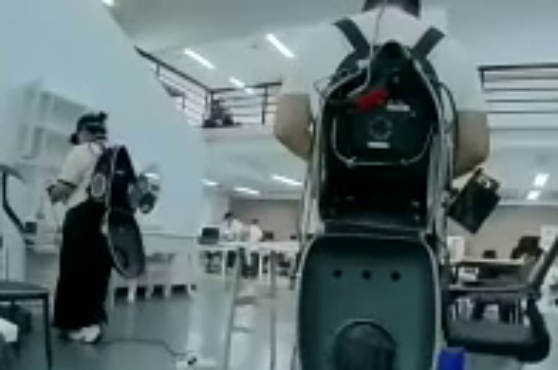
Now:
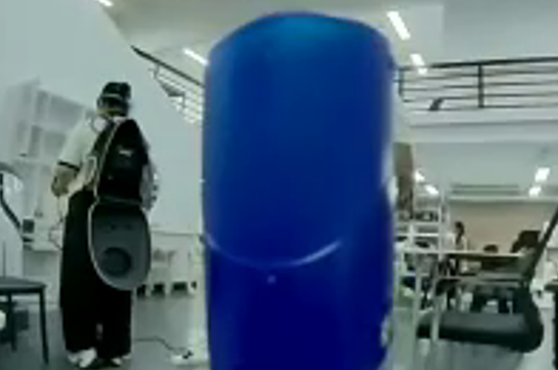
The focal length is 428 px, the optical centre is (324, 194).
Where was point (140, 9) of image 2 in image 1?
[142, 9]
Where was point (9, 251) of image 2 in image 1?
[12, 255]
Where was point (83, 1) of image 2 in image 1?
[87, 0]
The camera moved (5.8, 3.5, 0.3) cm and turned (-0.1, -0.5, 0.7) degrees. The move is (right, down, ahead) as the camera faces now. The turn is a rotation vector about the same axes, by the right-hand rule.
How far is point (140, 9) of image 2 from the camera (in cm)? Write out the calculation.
Match in image 1: (142, 9)
Lens distortion: too large to triangulate
Estimated depth ~ 783.3 cm
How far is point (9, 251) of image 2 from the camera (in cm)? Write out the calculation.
Match in image 1: (12, 255)
Lens distortion: too large to triangulate
Estimated depth ~ 211.8 cm
